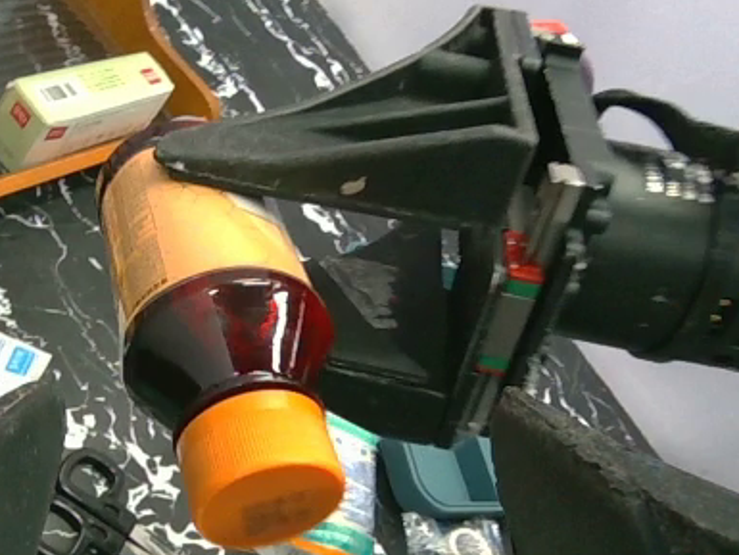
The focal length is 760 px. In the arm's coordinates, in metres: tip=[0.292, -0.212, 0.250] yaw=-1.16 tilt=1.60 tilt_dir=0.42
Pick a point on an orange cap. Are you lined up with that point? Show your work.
Orange cap: at (260, 459)
Going straight down, the gripper lands at: (272, 408)
Error right in the image ≈ -0.012 m
Error up in the image ≈ -0.022 m
Image right, in the arm's axes = (cos(yaw), sin(yaw)) = (cos(-1.16), sin(-1.16)) = (0.399, -0.917)
Image up, in the arm's axes = (-sin(yaw), cos(yaw)) = (0.917, 0.399)
Move = error right * image right + error up * image up = -0.012 * (0.399, -0.917) + (-0.022) * (0.917, 0.399) = (-0.025, 0.002) m
New position = tip + move = (0.292, -0.212) + (-0.025, 0.002) = (0.267, -0.210) m
Length of the move = sqrt((-0.025)^2 + 0.002^2) = 0.025 m
Lined up (within 0.02 m)? 0.025 >= 0.02, so no
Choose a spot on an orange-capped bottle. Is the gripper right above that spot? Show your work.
Orange-capped bottle: at (225, 321)
Going straight down, the gripper lands at: (272, 408)
Error right in the image ≈ -0.019 m
Error up in the image ≈ 0.004 m
Image right, in the arm's axes = (cos(yaw), sin(yaw)) = (cos(-1.16), sin(-1.16)) = (0.399, -0.917)
Image up, in the arm's axes = (-sin(yaw), cos(yaw)) = (0.917, 0.399)
Move = error right * image right + error up * image up = -0.019 * (0.399, -0.917) + 0.004 * (0.917, 0.399) = (-0.004, 0.019) m
New position = tip + move = (0.292, -0.212) + (-0.004, 0.019) = (0.288, -0.193) m
Length of the move = sqrt((-0.004)^2 + 0.019^2) = 0.019 m
Lined up (within 0.02 m)? 0.019 < 0.02, so yes
